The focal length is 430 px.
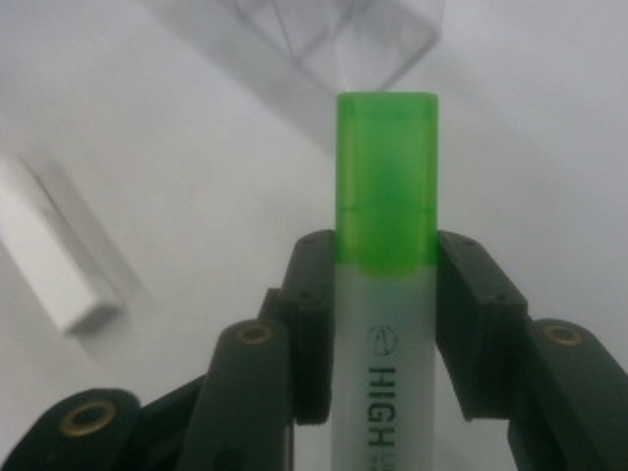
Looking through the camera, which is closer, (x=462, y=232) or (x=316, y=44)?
(x=462, y=232)

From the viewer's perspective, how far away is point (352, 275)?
82 mm

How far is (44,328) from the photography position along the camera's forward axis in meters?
0.193

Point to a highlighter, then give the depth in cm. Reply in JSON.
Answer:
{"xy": [385, 244], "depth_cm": 8.0}

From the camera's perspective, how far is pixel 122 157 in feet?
0.691

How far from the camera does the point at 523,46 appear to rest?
0.188 metres

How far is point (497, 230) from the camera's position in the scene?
167 mm

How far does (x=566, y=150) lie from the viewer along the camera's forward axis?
0.561 ft

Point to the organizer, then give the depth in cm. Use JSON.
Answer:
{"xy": [364, 38], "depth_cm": 20.5}

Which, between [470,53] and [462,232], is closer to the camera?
[462,232]

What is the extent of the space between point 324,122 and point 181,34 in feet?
0.312

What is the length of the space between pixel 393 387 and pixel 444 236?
0.106 ft

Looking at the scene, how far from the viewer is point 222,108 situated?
0.208 metres

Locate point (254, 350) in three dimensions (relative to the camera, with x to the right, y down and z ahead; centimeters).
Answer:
(-0.9, 1.7, 6.3)

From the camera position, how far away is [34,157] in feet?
0.722

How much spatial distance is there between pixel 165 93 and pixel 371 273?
0.582ft

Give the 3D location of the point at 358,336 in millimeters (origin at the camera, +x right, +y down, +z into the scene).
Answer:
(9, 19, 82)

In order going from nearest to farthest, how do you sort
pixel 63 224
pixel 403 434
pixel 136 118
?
pixel 403 434 → pixel 63 224 → pixel 136 118

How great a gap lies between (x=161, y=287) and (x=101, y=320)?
1.05 inches
